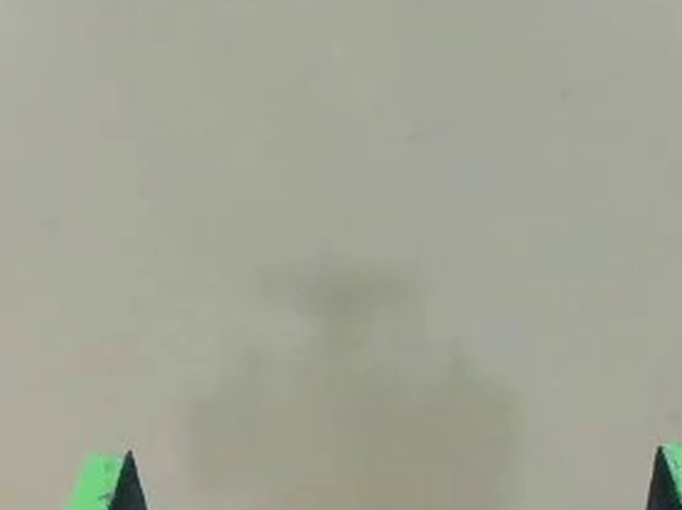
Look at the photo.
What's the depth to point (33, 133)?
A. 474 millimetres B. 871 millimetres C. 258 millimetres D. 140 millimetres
A
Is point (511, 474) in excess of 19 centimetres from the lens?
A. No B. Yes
B
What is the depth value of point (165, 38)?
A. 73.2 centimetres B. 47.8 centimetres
B
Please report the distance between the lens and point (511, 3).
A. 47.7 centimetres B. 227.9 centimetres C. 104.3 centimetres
A
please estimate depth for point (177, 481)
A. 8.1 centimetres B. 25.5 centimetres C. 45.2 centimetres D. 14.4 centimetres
C
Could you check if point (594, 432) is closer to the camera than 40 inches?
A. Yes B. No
A
